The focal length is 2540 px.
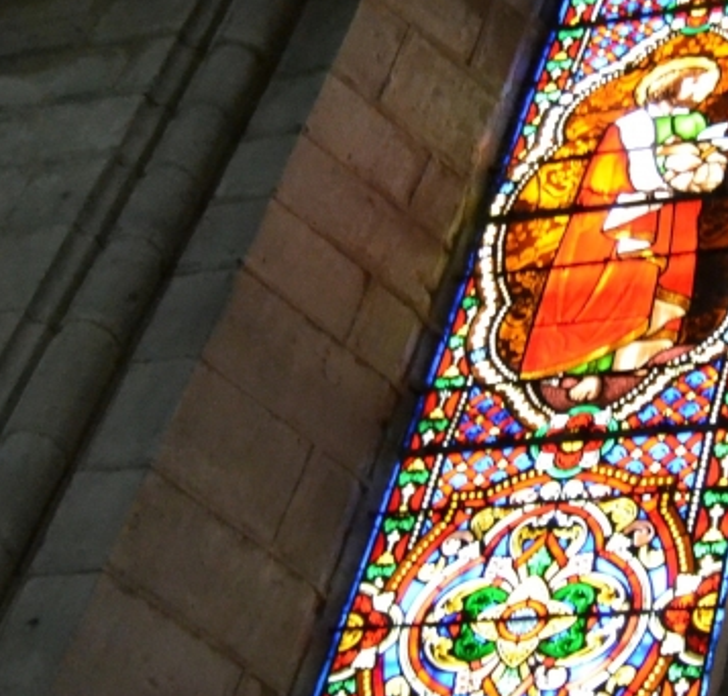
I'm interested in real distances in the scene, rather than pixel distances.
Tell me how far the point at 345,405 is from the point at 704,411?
3.07ft

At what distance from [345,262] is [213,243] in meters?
0.37

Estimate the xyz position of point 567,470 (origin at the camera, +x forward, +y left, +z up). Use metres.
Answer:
(6.00, -0.48, -0.29)

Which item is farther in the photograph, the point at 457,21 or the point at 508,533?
the point at 457,21

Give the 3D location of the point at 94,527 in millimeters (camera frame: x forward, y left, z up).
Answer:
(5693, 596, -397)

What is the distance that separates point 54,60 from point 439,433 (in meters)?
1.70

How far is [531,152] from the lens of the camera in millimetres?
7067

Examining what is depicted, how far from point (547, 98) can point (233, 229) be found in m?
1.27

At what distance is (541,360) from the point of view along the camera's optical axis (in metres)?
6.36

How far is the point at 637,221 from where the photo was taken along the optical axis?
21.7ft

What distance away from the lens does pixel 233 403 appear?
607 cm

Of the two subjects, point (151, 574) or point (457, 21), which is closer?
point (151, 574)

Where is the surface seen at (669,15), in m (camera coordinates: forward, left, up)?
(7.26, -0.88, 0.96)

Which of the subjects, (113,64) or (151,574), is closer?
(151,574)

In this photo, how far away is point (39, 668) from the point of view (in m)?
5.39

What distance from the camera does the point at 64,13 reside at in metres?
7.38

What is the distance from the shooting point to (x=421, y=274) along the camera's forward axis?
6.73 metres

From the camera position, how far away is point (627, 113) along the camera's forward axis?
7.01m

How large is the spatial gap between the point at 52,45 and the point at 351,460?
1728 mm

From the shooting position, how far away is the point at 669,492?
5.79 m

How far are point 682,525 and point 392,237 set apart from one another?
1.38 m
